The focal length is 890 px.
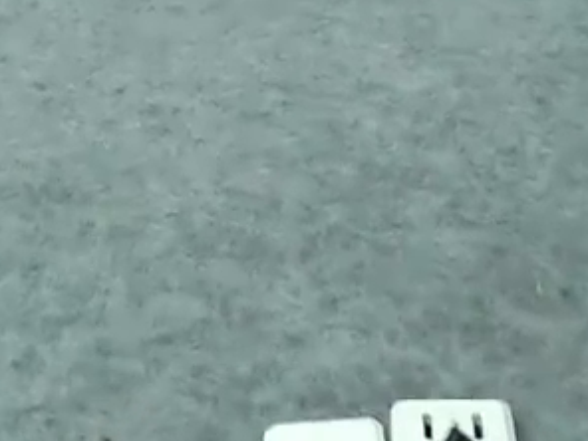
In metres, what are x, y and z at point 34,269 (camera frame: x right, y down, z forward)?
(-0.085, 0.016, 0.288)

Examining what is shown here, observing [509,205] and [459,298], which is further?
[509,205]

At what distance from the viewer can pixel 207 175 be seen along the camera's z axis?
31.9 cm

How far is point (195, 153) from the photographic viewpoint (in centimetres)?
32.7

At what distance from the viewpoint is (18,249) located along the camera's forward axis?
29.5cm

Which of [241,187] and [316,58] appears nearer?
[241,187]

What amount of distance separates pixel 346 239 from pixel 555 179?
0.249 ft

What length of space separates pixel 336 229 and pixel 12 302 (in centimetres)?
10.8

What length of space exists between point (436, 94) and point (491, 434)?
0.533 feet

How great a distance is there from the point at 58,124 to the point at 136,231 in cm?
7.0

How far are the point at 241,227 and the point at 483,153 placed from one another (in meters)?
0.09

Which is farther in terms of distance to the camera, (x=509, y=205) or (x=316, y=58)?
(x=316, y=58)

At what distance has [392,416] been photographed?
0.22 m

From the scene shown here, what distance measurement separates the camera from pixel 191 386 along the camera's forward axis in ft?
0.83

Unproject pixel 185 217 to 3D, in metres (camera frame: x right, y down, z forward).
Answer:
(-0.037, -0.001, 0.303)

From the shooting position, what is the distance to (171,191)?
31.3 cm

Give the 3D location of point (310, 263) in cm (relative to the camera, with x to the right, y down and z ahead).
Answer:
(0.5, 1.4, 28.7)

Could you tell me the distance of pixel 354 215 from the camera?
0.30 meters

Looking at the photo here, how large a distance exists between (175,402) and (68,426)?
0.03m

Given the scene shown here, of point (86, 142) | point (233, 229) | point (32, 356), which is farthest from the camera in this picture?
point (86, 142)

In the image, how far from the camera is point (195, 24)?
0.39 meters

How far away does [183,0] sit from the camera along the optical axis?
0.40 m

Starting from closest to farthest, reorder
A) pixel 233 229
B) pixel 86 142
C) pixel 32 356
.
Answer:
pixel 32 356 < pixel 233 229 < pixel 86 142
